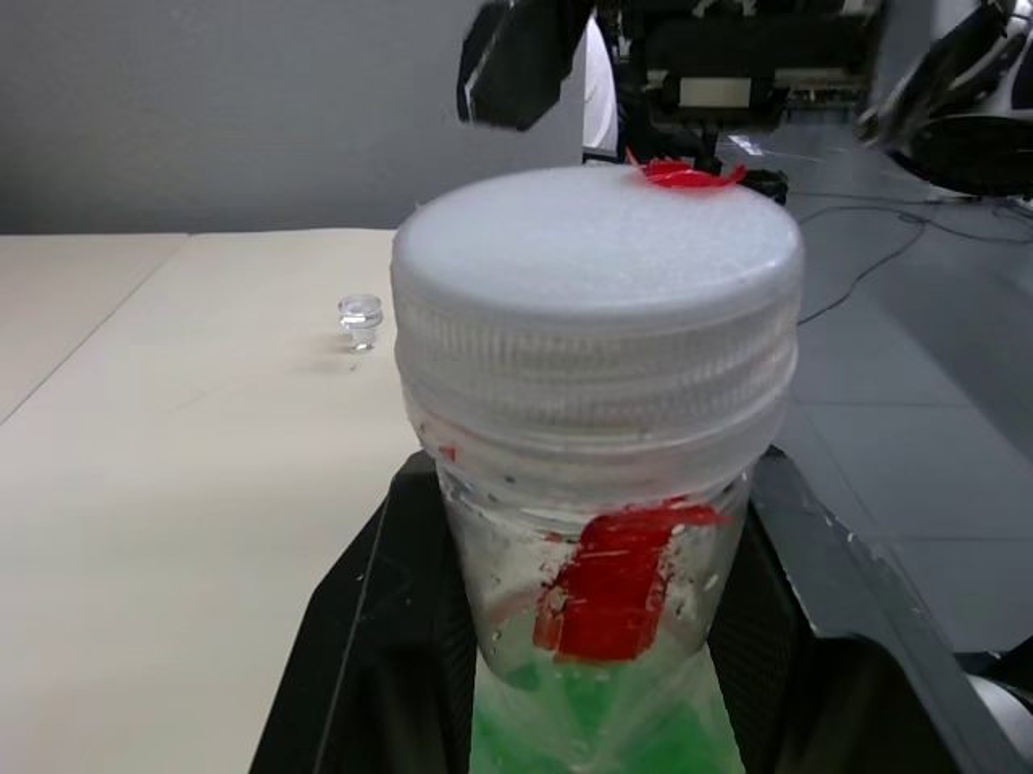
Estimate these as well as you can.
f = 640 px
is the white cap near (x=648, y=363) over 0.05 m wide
nope
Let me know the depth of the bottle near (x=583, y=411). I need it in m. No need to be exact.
approximately 0.05 m
